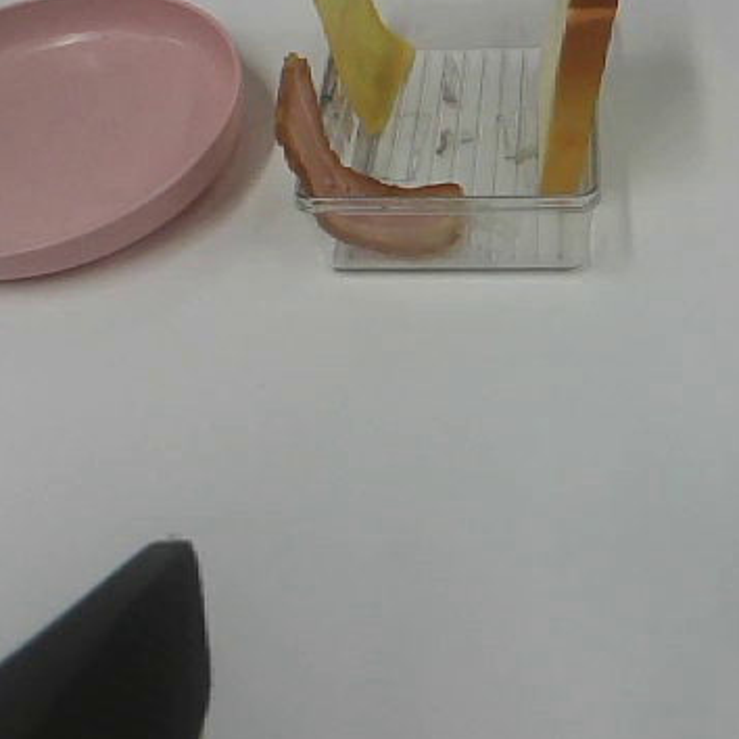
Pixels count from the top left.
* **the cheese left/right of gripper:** Left
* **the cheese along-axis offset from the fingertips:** 18 inches
